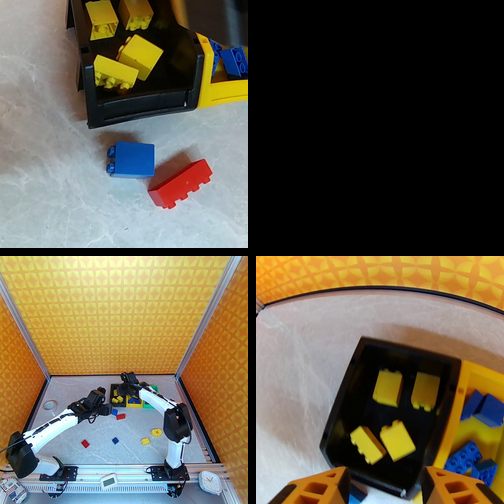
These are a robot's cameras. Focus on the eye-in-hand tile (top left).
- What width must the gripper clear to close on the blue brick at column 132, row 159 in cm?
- about 3.5 cm
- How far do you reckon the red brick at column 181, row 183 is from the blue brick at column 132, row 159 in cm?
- about 5.4 cm
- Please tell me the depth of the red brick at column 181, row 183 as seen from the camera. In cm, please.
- about 25.7 cm
